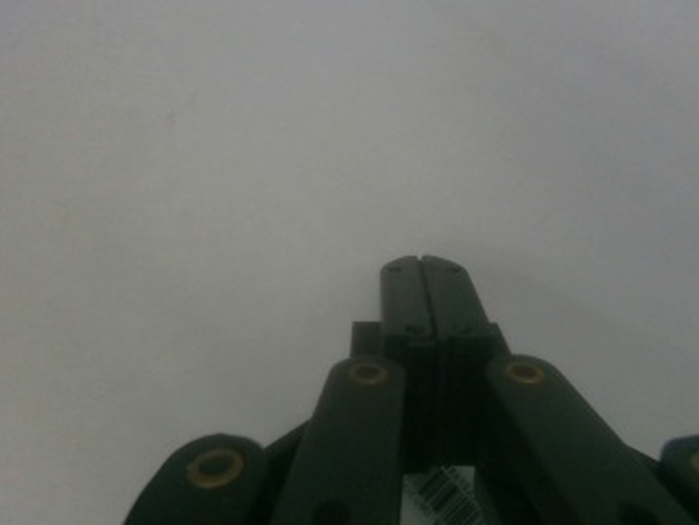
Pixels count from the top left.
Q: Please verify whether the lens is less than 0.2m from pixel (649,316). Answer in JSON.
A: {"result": true}
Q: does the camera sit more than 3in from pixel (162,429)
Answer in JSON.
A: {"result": true}
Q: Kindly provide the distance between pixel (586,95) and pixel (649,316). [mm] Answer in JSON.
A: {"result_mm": 65}
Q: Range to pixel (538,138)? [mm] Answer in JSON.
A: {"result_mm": 132}
